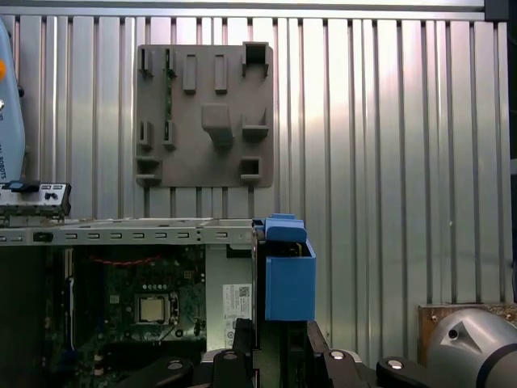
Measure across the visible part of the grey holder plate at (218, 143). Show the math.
Actual size ≈ 21.3 cm
Opposite edges: (204, 46), (204, 186)
Size in pixels = 186 - 46 = 140 px
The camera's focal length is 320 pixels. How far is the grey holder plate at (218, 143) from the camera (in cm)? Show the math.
Distance = focal length · actual size / size in pixels = 320 · 21.3 / 140 = 48.7 cm
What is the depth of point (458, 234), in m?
0.503
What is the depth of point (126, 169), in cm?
48.3
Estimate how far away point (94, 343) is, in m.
0.459
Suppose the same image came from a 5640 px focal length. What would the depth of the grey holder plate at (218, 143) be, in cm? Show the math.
Distance = focal length · actual size / size in pixels = 5640 · 21.3 / 140 = 858.1 cm
